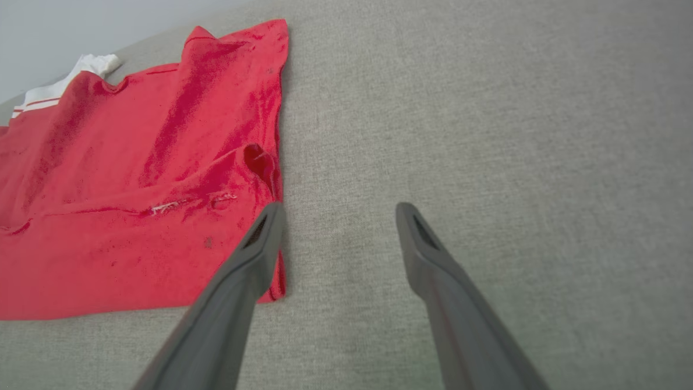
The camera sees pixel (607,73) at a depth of 17.0 cm.
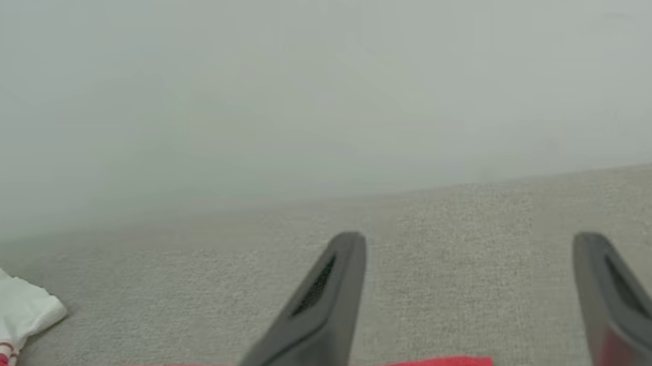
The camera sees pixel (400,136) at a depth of 58.0 cm.
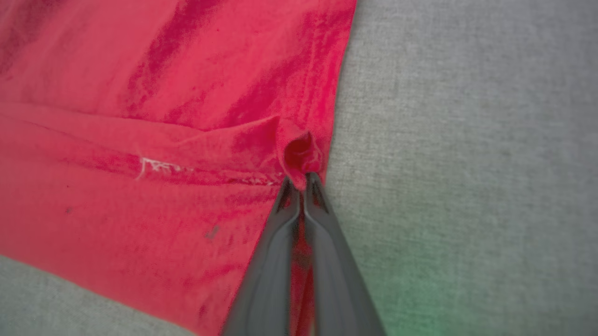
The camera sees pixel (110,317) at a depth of 9.8 cm.
